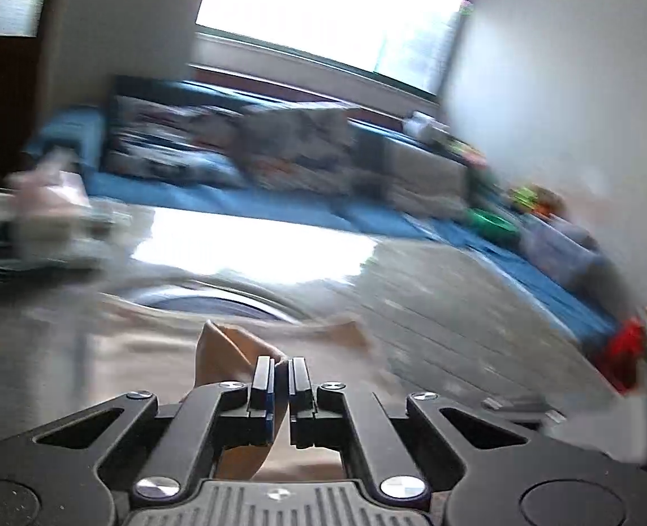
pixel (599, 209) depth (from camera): 197 cm
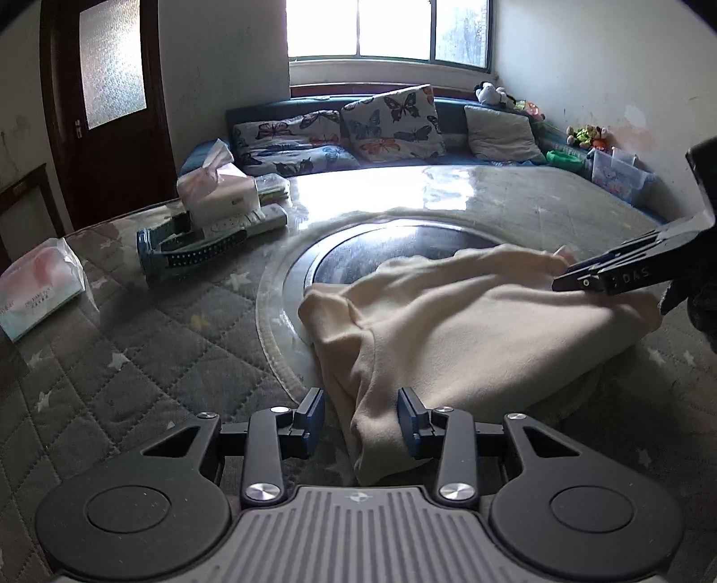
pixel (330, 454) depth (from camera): 16 cm
